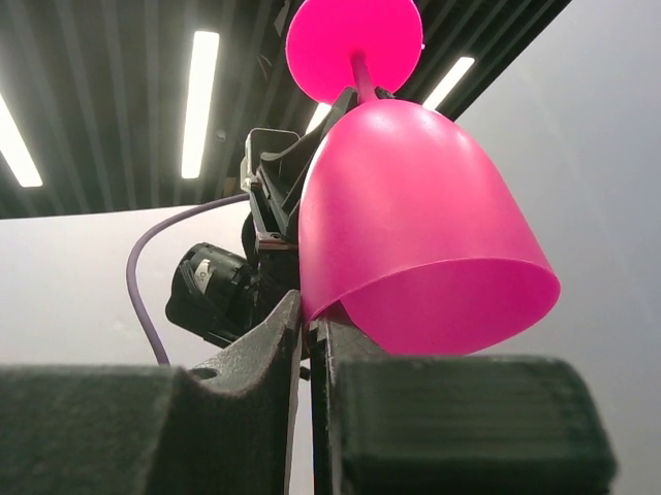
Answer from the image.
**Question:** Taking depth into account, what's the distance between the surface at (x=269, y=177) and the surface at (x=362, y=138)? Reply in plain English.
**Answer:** ~14.5cm

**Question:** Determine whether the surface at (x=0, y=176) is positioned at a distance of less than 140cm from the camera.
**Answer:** no

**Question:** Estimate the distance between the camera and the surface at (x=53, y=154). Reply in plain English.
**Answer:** 241.5cm or so.

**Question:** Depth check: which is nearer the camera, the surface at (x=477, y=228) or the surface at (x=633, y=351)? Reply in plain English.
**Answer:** Pretty sure it's the surface at (x=477, y=228).

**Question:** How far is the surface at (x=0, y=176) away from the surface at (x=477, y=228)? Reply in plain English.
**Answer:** It's about 315.6cm.

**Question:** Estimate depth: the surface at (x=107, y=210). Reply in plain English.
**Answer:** It's roughly 308.5cm from the lens.

